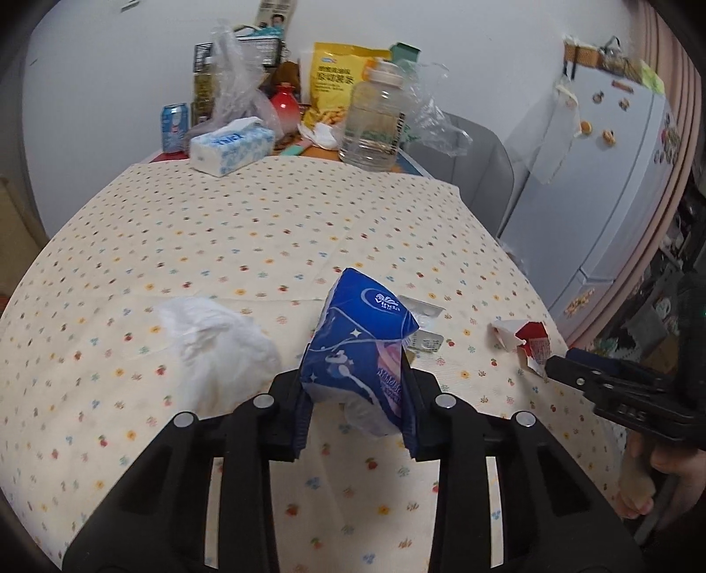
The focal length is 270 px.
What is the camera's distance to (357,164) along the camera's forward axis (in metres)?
0.497

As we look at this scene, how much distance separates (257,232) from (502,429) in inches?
11.07

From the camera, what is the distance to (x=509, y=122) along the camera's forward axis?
0.864m

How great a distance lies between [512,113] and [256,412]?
1.284 meters

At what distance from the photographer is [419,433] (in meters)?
0.066

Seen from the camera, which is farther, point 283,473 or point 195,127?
point 195,127

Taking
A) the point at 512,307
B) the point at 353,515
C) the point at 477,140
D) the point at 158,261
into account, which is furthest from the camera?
the point at 477,140

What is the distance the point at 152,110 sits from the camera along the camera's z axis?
0.628m

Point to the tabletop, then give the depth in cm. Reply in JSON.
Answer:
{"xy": [221, 229], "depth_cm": 27.4}

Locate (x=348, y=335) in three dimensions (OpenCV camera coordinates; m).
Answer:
(-0.002, 0.018, 0.092)

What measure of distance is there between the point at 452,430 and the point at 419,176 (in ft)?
1.809

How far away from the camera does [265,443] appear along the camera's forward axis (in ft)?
0.204

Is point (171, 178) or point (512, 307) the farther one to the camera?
point (171, 178)

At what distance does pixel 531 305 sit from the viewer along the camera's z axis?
28.6 centimetres

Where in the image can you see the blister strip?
[424,324]

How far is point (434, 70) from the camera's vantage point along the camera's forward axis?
449 mm

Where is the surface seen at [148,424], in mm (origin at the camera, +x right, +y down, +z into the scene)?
(-129, 89, 117)

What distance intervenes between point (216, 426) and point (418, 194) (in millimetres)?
472

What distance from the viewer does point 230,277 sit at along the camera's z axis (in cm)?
22.6
